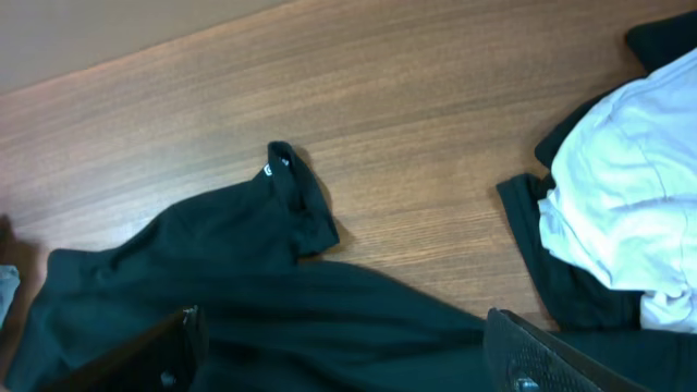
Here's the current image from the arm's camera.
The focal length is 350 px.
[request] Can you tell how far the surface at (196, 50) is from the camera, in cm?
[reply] It's roughly 50.3 centimeters from the lens.
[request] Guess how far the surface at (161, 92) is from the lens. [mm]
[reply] Approximately 494 millimeters.
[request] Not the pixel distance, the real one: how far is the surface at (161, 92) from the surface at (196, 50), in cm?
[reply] It comes to 7.7 centimeters.
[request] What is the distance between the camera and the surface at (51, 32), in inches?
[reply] The depth is 18.9 inches.
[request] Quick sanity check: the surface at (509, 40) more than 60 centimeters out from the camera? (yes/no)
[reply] No
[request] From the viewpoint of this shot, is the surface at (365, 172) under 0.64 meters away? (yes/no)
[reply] Yes
